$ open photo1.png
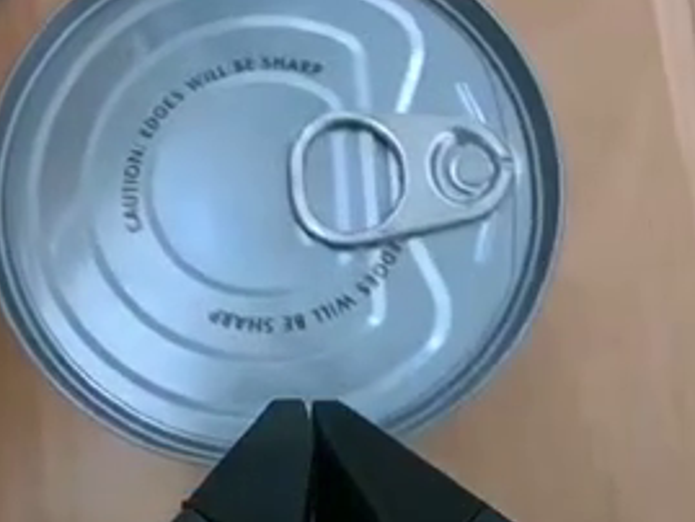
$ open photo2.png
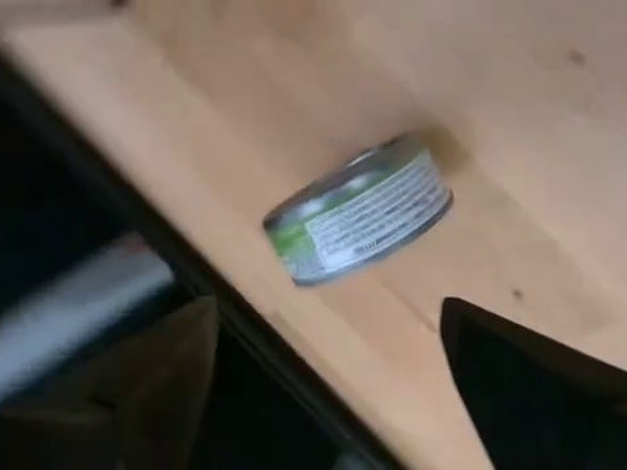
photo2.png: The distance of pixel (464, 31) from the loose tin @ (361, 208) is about 10 centimeters.
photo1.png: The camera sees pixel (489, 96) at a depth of 14 centimeters.
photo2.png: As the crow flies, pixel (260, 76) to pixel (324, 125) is 5 centimeters.
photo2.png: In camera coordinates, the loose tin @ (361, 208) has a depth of 17 centimeters.
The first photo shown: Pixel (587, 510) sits 15 centimeters from the camera.
